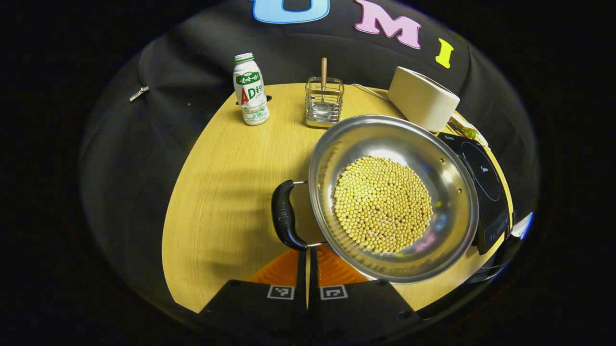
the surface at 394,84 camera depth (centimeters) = 38.2
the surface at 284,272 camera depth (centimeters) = 9.1
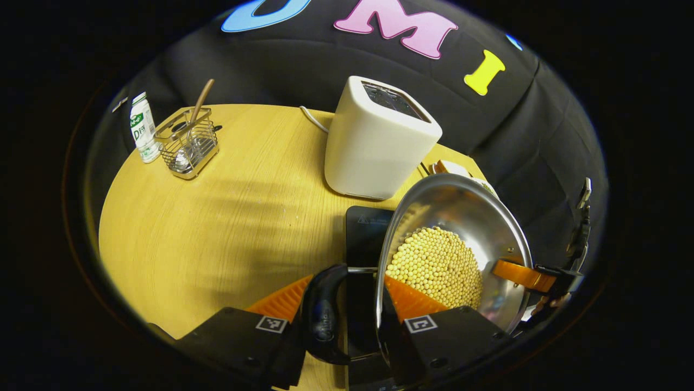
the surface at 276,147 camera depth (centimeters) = 32.2
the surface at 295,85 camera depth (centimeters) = 45.2
